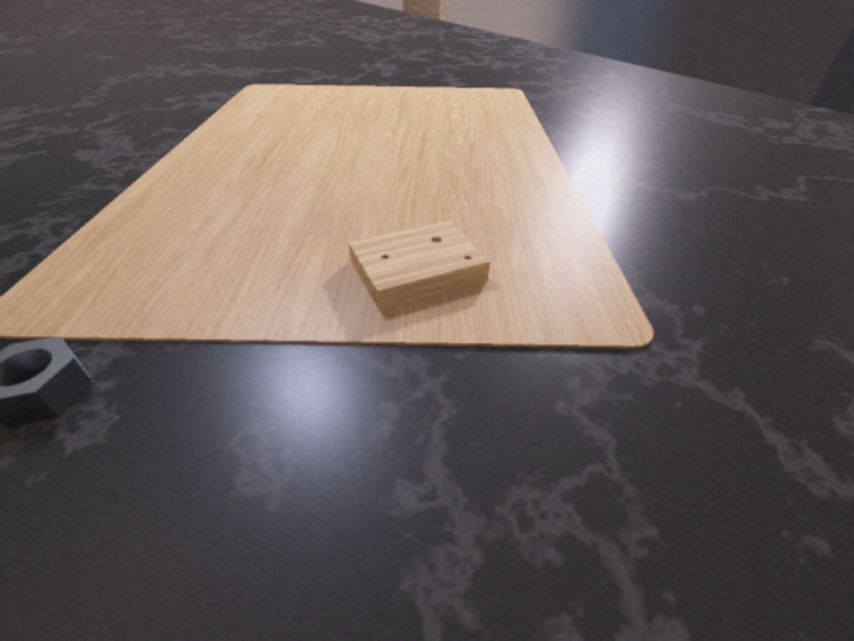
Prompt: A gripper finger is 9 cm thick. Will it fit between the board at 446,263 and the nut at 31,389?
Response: Yes

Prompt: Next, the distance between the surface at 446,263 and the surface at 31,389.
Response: ~19 cm

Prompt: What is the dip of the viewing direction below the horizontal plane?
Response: ~42 deg

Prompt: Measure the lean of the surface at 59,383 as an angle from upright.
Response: ~0 deg

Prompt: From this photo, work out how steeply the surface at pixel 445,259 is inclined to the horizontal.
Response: ~0 deg

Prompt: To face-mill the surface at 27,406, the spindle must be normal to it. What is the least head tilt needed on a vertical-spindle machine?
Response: ~90 deg

